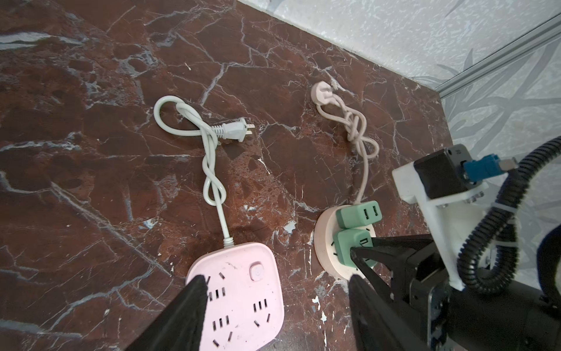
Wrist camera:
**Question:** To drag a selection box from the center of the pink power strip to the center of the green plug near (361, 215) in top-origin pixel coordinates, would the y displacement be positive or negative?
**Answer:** Negative.

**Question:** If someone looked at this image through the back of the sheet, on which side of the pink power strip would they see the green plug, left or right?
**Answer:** Left.

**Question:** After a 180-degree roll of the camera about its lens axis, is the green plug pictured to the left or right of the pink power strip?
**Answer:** Left.

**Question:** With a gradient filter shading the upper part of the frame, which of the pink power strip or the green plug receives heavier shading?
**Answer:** The green plug.

